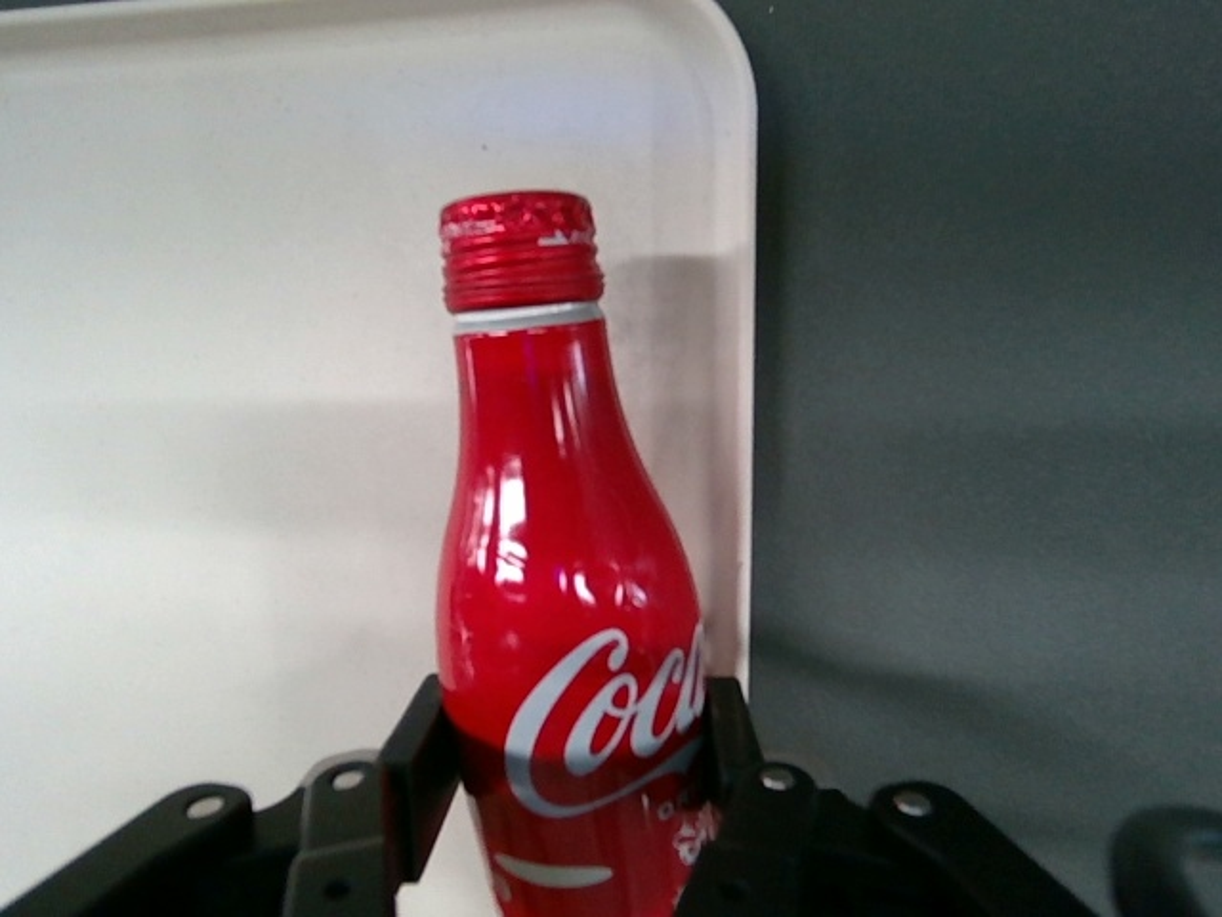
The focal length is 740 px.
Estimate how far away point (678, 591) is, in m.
0.121
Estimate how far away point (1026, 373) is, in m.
0.173
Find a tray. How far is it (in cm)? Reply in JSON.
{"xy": [231, 409], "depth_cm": 20.5}
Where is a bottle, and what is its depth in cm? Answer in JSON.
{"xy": [569, 673], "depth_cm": 11.2}
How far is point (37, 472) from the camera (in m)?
0.218
